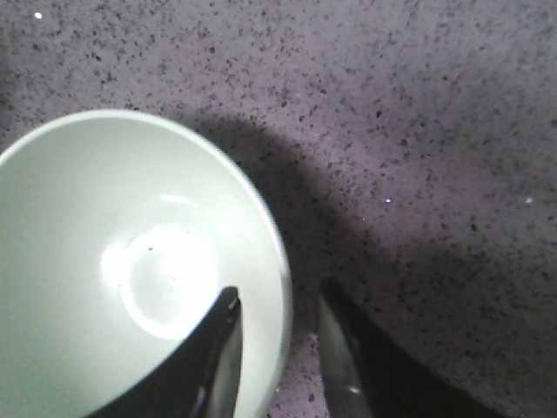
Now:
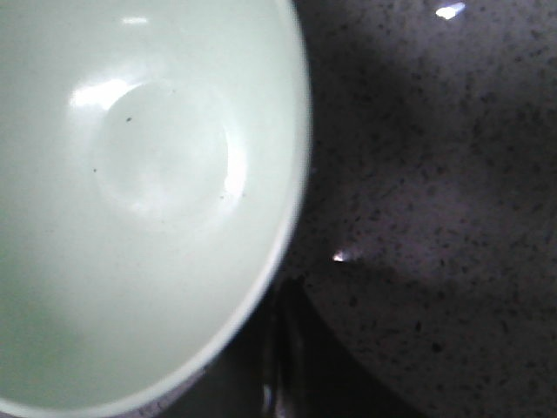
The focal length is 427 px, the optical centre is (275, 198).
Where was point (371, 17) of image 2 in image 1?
[334, 196]
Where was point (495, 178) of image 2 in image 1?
[413, 322]
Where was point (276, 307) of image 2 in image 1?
on the gripper
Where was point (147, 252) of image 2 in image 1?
[160, 354]
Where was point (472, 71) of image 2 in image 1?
[401, 245]
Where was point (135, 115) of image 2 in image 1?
[155, 246]
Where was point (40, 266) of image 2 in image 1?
[78, 366]
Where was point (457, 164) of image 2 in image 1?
[388, 309]
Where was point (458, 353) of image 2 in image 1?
out of view
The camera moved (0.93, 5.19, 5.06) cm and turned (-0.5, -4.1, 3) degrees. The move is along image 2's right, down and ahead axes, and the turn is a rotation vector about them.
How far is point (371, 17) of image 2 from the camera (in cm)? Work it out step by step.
Same point in image 1: (334, 196)
Lens distortion: small
Without the rotation = (334, 196) rotated by (0.5, 4.1, -3) degrees = (365, 188)
Disparity in y = 188 - 17 = 171 px
Pixels from centre = 188 - 198 = -10 px
Depth = (focal length * move down - pixels from centre * move ahead) / disparity = (427 * 5.19 - (-10) * 5.06) / 171 = (2216.13 - (-50.6)) / 171 = 2266.73 / 171 = 13.3 cm
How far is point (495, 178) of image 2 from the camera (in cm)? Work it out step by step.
Same point in image 1: (413, 322)
Lens distortion: small
Without the rotation = (413, 322) rotated by (0.5, 4.1, -3) degrees = (454, 313)
Disparity in y = 313 - 178 = 135 px
Pixels from centre = 313 - 198 = 115 px
Depth = (focal length * move down - pixels from centre * move ahead) / disparity = (427 * 5.19 - 115 * 5.06) / 135 = (2216.13 - 581.9) / 135 = 1634.23 / 135 = 12.1 cm
